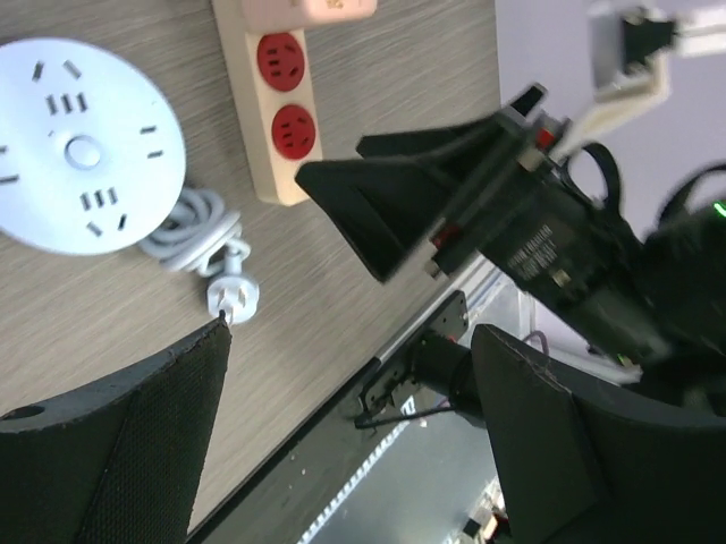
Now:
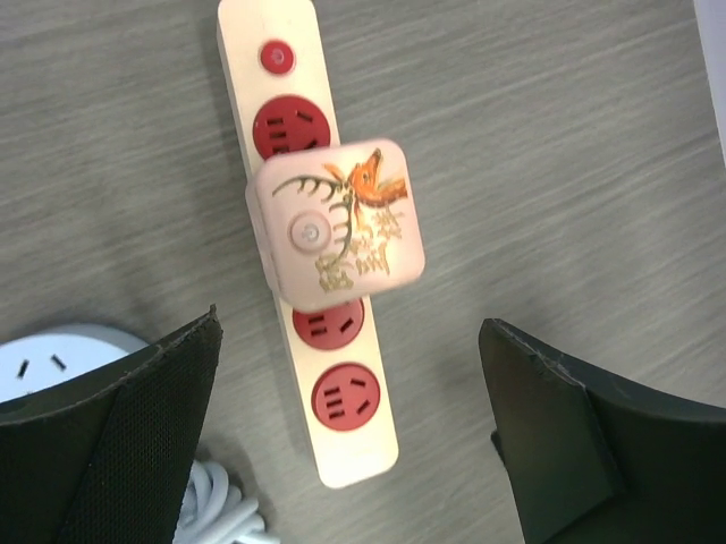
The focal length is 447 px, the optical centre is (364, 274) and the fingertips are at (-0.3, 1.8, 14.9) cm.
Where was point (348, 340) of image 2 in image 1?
[295, 85]
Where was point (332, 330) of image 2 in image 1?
[284, 74]
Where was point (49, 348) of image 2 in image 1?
[62, 53]
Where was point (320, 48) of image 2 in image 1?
out of view
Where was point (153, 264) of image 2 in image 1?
out of view
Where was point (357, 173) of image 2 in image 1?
out of view
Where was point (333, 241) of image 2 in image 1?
out of view
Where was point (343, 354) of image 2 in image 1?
[291, 96]
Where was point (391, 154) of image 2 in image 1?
out of view
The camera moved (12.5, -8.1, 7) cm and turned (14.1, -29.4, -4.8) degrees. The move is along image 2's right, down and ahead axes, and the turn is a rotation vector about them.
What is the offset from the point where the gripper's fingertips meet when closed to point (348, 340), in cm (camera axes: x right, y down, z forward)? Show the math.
Match in image 1: (295, 85)
Lens distortion: small
Corrected for the turn = (295, 85) rotated by (-14.1, 29.4, 4.8) degrees = (542, 204)
Disparity in x = 542 − 348 = 194 px
Pixels from centre = 542 − 364 = 178 px
Depth = (focal length × move right − pixels from centre × move ahead) / disparity = (447 × 12.5 − 178 × 7) / 194 = (5587.5 − 1246) / 194 = 4341.5 / 194 = 22.4 cm
Right of the camera = (x − centre x) × depth / focal length = (348 − 364) × 22.4 / 447 = -0.8 cm
Down from the camera = (y − centre y) × depth / focal length = (340 − 274) × 22.4 / 447 = 3.3 cm
From the fingertips = (right, down, depth) − fingertips = (-0.8, 3.3, 22.4) − (-0.3, 1.8, 14.9) = (-0.5, 1.5, 7.5) cm
Between the fingers? no
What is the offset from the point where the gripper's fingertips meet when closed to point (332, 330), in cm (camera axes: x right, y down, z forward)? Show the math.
Match in image 1: (284, 74)
Lens distortion: small
Corrected for the turn = (284, 74) rotated by (-14.1, 29.4, 4.8) degrees = (531, 195)
Disparity in x = 531 − 332 = 199 px
Pixels from centre = 531 − 364 = 167 px
Depth = (focal length × move right − pixels from centre × move ahead) / disparity = (447 × 12.5 − 167 × 7) / 199 = (5587.5 − 1169) / 199 = 4418.5 / 199 = 22.2 cm
Right of the camera = (x − centre x) × depth / focal length = (332 − 364) × 22.2 / 447 = -1.6 cm
Down from the camera = (y − centre y) × depth / focal length = (330 − 274) × 22.2 / 447 = 2.8 cm
From the fingertips = (right, down, depth) − fingertips = (-1.6, 2.8, 22.2) − (-0.3, 1.8, 14.9) = (-1.3, 1.0, 7.3) cm
Between the fingers? no
